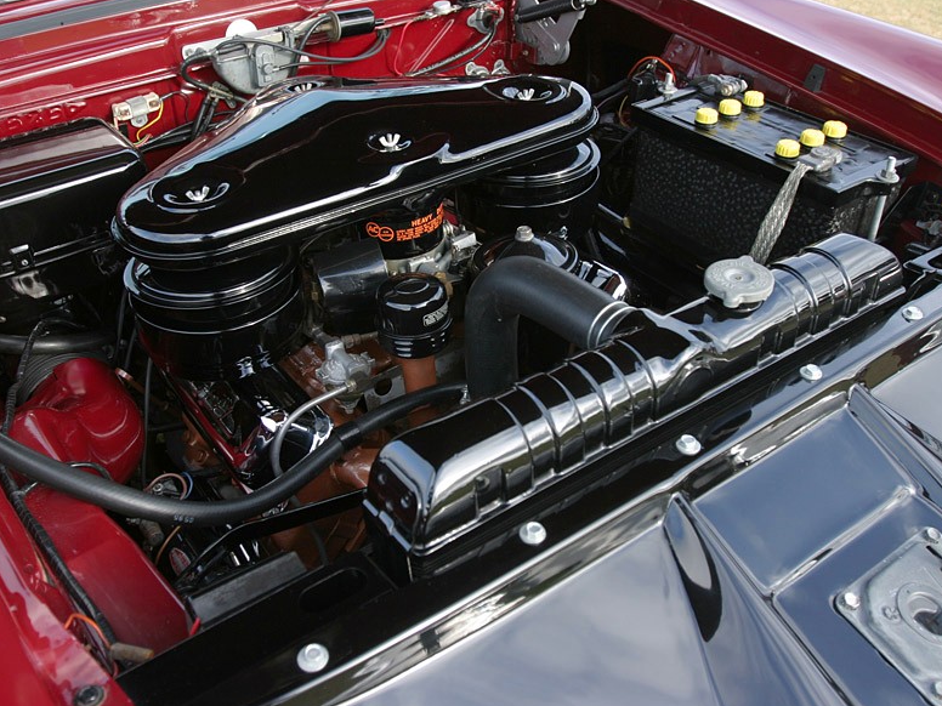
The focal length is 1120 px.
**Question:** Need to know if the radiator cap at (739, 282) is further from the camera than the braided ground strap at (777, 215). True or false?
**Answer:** false

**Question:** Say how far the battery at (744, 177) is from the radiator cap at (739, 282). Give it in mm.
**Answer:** 306 mm

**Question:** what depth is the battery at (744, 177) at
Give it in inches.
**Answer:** 48.9 in

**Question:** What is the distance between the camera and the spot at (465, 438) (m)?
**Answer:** 0.862 m

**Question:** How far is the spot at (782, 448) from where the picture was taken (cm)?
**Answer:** 93.3 cm

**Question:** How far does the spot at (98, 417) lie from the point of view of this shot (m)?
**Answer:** 1.216 m

